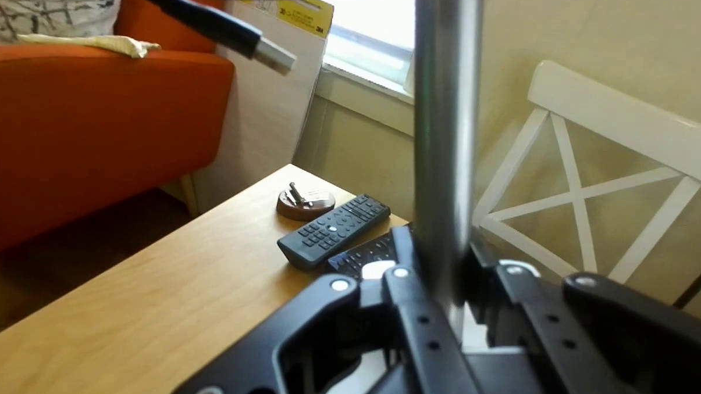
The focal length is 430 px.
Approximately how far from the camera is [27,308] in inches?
43.83

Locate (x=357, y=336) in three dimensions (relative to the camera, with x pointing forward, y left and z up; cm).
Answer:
(12.0, -0.2, -3.9)

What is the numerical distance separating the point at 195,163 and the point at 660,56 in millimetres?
1234

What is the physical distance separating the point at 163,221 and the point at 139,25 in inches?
25.53

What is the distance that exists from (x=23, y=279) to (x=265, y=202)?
3.528 feet

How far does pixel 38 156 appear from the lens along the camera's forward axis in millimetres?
893

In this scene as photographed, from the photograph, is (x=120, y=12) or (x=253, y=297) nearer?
(x=253, y=297)

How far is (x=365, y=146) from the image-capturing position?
1.273 m

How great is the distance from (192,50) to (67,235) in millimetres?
702

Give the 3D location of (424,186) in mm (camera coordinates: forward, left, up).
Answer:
(135, -24, 3)

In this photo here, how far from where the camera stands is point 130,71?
0.973 metres

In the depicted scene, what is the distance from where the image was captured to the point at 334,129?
1297mm

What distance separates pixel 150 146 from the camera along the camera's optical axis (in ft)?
3.752

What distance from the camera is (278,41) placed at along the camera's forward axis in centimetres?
118.5

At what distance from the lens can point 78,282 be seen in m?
1.219

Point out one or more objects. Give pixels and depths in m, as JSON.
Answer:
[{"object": "handle", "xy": [446, 136], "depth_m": 0.126}]

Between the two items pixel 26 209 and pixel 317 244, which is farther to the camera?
pixel 26 209

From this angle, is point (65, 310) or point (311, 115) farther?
point (311, 115)
